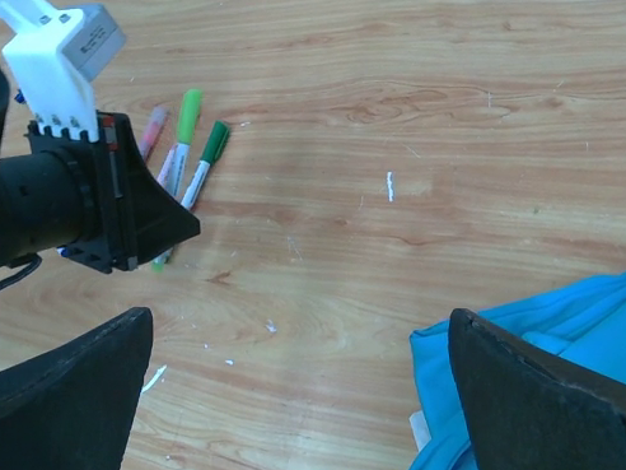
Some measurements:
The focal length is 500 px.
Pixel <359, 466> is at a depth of 327 millimeters.
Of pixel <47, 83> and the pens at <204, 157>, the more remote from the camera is the pens at <204, 157>.
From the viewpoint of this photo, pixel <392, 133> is 411 millimeters away.
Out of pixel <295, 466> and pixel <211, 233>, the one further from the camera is pixel <211, 233>.
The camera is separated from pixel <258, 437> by 355 millimeters.
